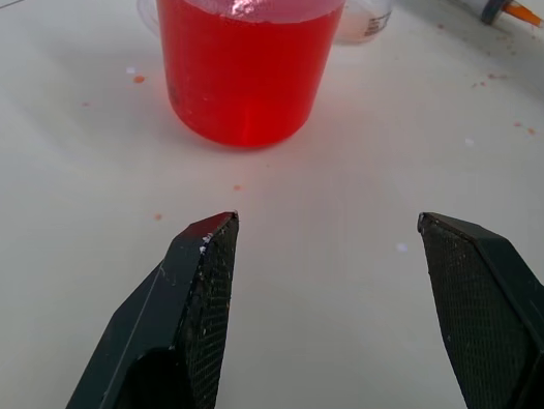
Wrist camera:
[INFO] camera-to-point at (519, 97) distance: 28.2 cm
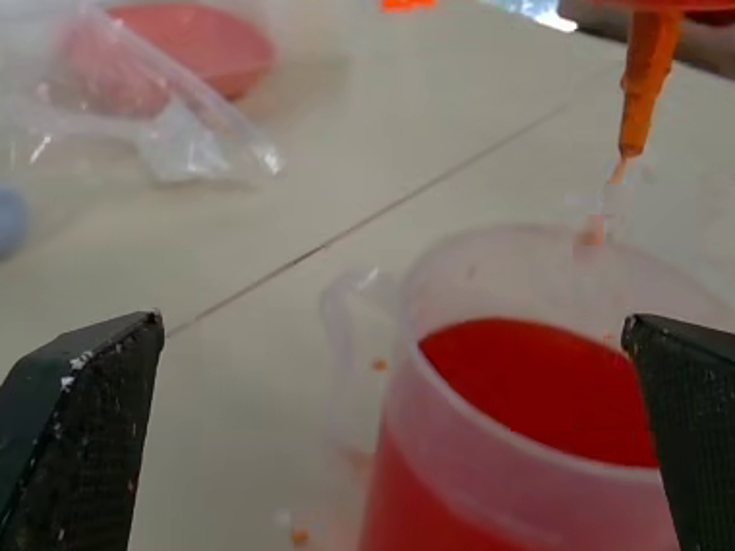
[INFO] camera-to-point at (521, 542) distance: 17.5 cm
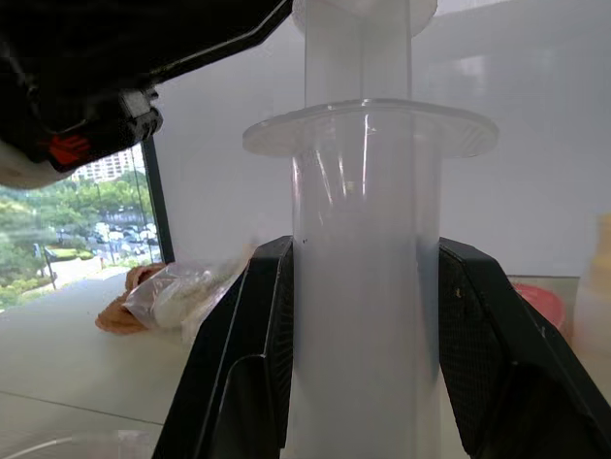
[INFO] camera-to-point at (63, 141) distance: 10.5 cm
